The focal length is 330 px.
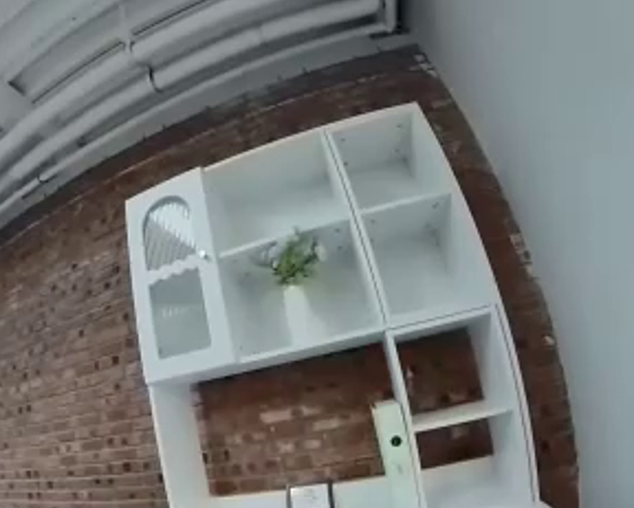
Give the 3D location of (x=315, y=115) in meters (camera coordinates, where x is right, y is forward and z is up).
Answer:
(0.008, 1.541, 0.625)

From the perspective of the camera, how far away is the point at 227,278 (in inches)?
39.47

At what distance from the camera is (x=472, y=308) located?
0.836m

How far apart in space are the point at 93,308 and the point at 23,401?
0.709 meters

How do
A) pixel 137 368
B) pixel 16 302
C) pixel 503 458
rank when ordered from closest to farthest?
pixel 503 458 → pixel 137 368 → pixel 16 302

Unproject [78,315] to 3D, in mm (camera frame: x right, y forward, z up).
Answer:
(-1150, 1332, -241)

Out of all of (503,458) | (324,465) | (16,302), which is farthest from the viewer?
(16,302)

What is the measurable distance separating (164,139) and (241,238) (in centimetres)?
84.9

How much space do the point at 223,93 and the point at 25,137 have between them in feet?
3.263

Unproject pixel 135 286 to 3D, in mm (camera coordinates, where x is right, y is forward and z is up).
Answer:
(-576, 963, -82)

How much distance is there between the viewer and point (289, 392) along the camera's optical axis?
1.098m

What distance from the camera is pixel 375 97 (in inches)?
60.58

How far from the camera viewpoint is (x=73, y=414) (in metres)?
1.145

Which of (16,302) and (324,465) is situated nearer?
(324,465)

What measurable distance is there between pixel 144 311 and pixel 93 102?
1.160 m

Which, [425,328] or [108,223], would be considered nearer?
[425,328]

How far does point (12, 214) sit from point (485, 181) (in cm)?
259.8

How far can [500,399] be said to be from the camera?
811mm

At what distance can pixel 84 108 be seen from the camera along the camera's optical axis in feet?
4.574

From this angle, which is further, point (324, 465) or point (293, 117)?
point (293, 117)

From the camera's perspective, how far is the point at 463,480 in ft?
2.857

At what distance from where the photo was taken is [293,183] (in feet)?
4.146

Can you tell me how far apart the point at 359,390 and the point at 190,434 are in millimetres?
618
